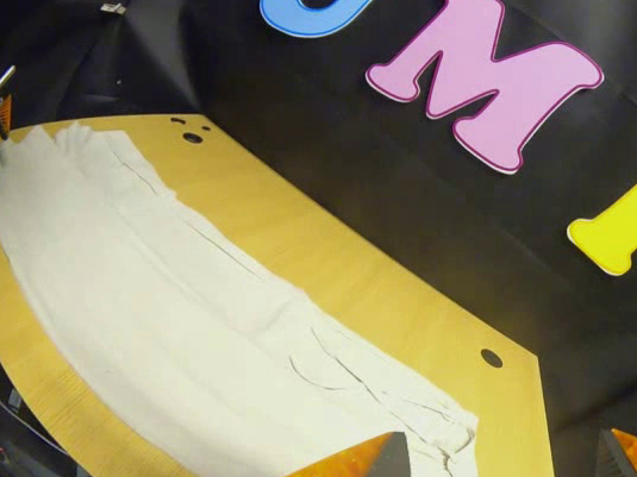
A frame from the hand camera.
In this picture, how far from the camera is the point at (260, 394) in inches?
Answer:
15.3 inches
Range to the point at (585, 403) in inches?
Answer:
26.6 inches
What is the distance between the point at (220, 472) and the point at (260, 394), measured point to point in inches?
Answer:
4.8 inches
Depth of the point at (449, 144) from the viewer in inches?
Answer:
28.5 inches
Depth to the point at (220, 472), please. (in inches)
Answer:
11.0 inches
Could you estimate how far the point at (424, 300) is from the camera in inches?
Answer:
32.0 inches
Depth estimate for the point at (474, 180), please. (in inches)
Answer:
28.6 inches
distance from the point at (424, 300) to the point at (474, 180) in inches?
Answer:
12.5 inches
